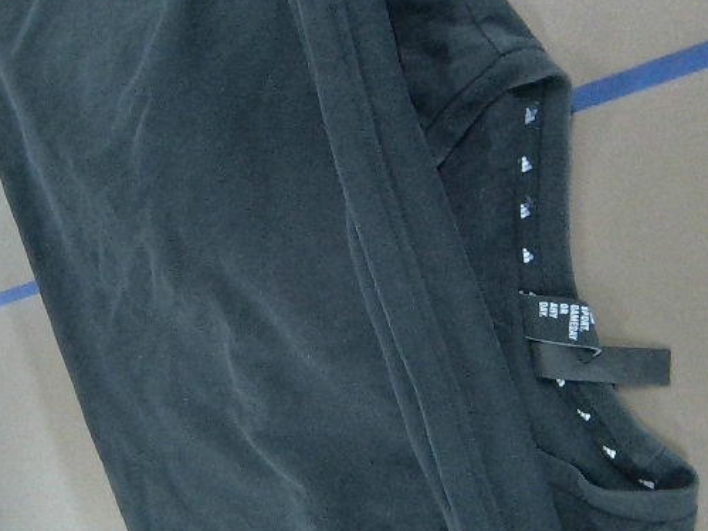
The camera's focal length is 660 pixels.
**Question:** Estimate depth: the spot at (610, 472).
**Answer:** around 292 millimeters

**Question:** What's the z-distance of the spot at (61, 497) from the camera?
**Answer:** around 489 millimeters

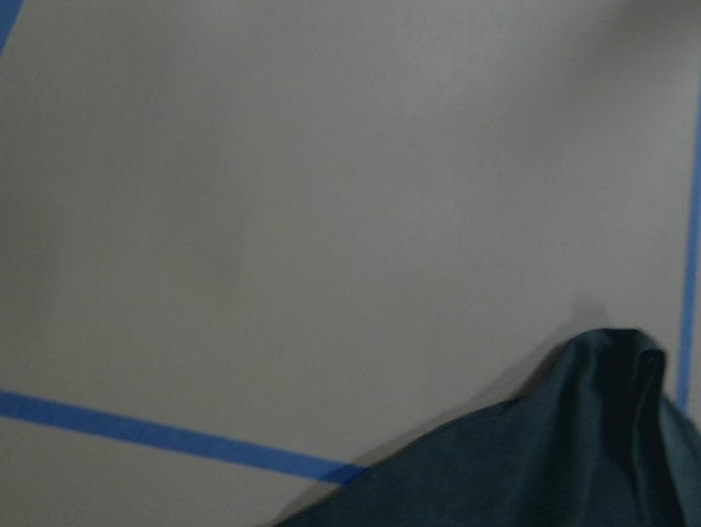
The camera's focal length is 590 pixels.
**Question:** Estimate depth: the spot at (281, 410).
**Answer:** around 269 millimeters

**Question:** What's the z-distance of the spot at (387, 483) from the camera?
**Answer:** around 276 millimeters

